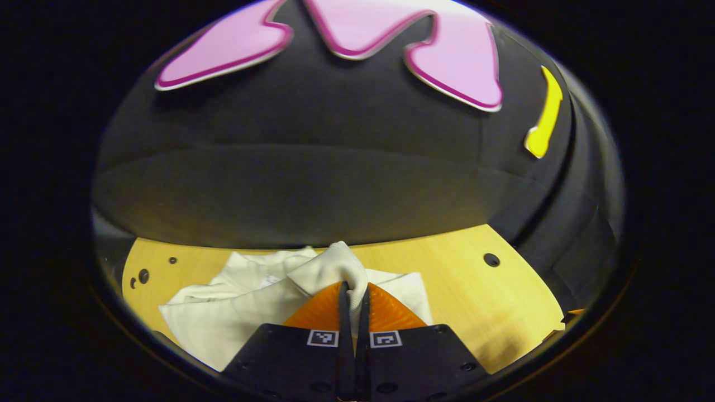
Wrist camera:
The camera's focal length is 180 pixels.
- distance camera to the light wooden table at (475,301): 24 centimetres
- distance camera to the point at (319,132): 14 centimetres
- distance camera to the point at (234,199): 18 centimetres
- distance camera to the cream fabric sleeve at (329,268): 15 centimetres
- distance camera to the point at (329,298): 11 centimetres
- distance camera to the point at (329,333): 6 centimetres
